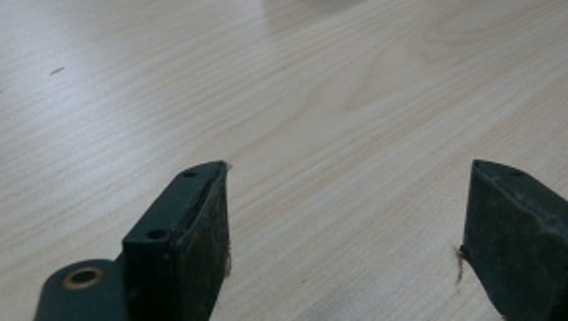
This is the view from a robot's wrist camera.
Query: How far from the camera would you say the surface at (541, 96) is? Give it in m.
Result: 0.189 m
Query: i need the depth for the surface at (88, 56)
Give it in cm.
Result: 27.0 cm
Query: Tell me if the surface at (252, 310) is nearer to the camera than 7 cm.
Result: no
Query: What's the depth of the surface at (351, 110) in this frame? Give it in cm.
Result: 19.9 cm
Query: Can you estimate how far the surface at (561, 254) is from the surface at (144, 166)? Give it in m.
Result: 0.160 m
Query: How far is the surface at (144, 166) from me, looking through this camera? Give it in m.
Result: 0.188 m
